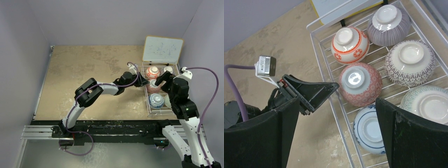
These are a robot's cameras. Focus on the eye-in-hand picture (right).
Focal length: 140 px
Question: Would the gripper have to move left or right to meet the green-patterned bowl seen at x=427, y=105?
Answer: right

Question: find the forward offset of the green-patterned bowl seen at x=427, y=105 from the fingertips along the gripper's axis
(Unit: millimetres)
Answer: 47 mm

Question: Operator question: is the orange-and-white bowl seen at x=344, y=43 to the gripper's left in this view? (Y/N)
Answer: N

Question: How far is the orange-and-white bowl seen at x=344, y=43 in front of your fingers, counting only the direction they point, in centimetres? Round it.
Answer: 22 cm

